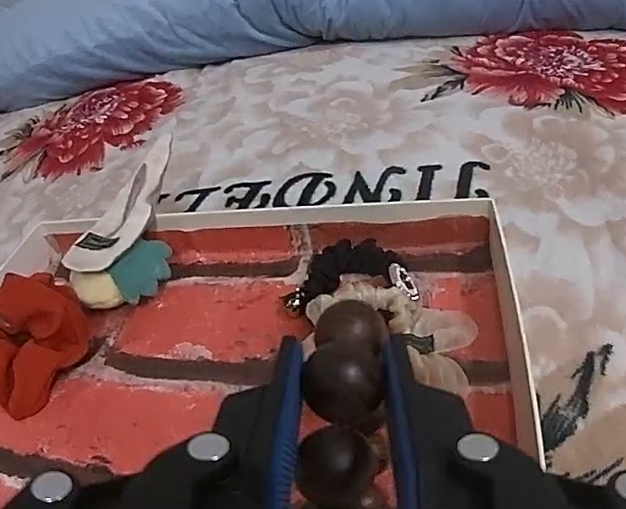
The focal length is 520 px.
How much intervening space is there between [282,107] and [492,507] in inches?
19.78

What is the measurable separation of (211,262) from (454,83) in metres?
0.33

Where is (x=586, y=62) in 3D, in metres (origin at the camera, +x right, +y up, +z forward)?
(0.307, 0.213, 0.498)

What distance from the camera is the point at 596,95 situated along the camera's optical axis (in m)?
0.42

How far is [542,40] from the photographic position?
1.875 feet

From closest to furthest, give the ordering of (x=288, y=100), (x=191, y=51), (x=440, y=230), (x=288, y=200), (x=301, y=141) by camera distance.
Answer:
(x=440, y=230)
(x=288, y=200)
(x=301, y=141)
(x=288, y=100)
(x=191, y=51)

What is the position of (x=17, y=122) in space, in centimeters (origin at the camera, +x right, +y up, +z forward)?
(-47.0, 19.7, 70.8)

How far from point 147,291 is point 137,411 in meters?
0.08

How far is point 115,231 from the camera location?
0.33 meters

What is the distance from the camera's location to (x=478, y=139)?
401mm

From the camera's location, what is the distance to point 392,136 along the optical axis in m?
0.43

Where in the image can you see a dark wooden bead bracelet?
[342,419]

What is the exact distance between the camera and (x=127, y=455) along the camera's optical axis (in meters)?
0.23

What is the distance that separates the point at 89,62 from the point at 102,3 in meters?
0.10

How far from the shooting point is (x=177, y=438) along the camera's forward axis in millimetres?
239

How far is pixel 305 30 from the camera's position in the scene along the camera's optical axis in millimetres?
652

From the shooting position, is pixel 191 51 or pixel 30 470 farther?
pixel 191 51

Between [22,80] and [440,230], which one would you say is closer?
[440,230]
